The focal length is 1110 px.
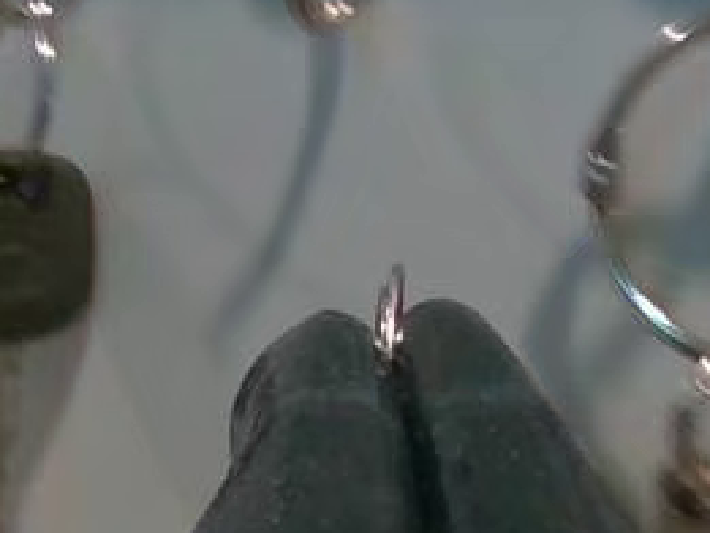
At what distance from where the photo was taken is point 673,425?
13.6 cm

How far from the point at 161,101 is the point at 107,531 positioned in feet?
0.26

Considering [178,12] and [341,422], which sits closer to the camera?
[341,422]

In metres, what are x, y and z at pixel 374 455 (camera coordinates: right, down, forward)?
(0.001, 0.012, 0.073)

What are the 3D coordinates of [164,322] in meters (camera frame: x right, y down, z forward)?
(-0.032, 0.010, 0.184)

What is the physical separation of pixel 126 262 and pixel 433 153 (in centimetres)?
6.2

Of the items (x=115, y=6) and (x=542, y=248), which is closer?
(x=542, y=248)

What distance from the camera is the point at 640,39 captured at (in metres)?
0.14

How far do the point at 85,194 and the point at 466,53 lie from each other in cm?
7.7

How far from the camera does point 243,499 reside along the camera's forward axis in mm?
70

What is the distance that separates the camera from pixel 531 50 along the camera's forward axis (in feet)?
0.47

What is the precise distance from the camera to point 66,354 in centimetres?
19.8

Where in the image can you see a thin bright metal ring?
(390,305)

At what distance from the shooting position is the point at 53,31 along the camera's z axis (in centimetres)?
18.9

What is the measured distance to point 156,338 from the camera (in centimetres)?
18.5

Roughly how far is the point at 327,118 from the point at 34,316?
0.07 m

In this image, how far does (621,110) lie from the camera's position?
5.35 inches

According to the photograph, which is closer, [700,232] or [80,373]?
[700,232]
